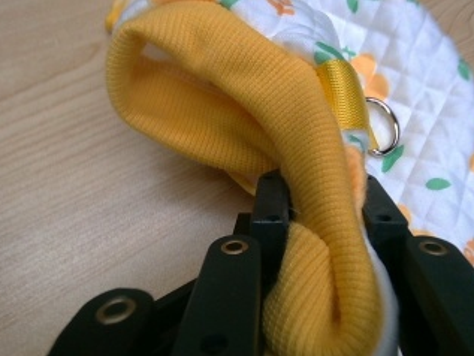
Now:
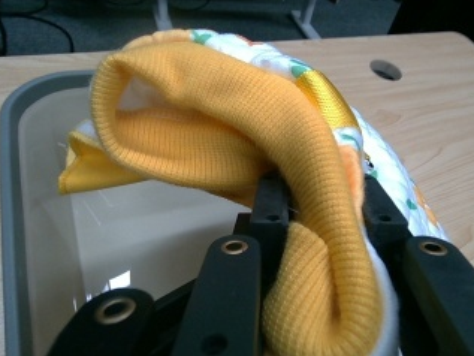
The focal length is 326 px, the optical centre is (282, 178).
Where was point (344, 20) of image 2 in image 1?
out of view
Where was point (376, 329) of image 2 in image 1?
moved
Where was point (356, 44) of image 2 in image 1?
out of view
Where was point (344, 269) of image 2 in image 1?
moved
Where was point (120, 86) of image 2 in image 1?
moved
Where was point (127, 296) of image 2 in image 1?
on the gripper
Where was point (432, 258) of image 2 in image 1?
on the gripper
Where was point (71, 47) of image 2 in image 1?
out of view
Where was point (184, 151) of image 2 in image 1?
moved
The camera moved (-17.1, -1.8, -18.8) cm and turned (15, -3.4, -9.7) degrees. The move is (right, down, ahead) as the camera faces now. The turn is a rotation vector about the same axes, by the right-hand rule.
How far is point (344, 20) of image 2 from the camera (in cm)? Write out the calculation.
Match in image 1: out of view, so can't triangulate
Depth ≈ 198.2 cm
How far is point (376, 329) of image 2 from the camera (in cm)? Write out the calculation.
Match in image 1: it moved, so can't triangulate
Depth ≈ 6.3 cm
